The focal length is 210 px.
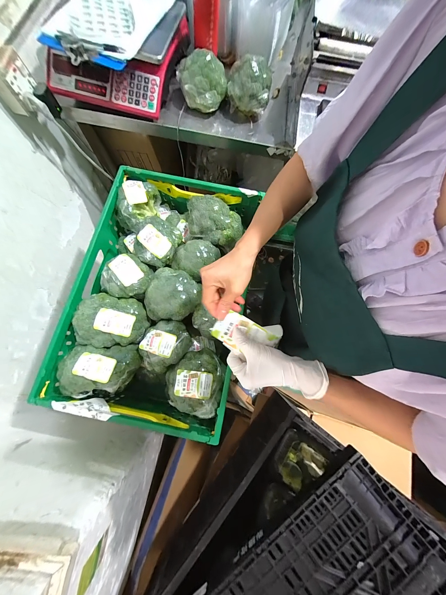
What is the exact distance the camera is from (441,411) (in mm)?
185

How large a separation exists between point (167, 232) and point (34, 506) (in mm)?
555

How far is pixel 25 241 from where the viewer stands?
0.574 meters

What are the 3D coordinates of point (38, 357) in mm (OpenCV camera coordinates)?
(-592, 193, 671)

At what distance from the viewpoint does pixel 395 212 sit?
0.186 meters

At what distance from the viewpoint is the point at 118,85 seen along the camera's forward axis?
1.701ft

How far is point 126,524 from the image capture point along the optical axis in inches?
20.47

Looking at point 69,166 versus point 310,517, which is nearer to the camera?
point 310,517

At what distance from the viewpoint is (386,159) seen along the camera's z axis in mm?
193

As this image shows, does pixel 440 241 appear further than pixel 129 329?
No

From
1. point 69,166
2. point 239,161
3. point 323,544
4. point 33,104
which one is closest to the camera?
point 323,544

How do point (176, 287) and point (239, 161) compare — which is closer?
point (176, 287)

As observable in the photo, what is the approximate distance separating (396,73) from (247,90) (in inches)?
19.11

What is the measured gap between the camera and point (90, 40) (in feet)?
1.505

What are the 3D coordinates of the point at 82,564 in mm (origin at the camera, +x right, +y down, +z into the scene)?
(-214, 409, 319)

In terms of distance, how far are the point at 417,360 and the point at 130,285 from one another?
48.7 cm

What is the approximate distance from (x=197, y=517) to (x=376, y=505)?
447 mm

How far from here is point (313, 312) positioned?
286 millimetres

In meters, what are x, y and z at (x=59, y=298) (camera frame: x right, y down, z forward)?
(-0.568, 0.003, 0.723)

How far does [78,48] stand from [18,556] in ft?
2.855

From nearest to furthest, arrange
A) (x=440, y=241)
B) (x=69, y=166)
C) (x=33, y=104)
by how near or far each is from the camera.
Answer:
(x=440, y=241) → (x=33, y=104) → (x=69, y=166)

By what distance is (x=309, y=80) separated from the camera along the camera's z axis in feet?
1.544

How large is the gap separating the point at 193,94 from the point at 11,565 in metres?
0.901
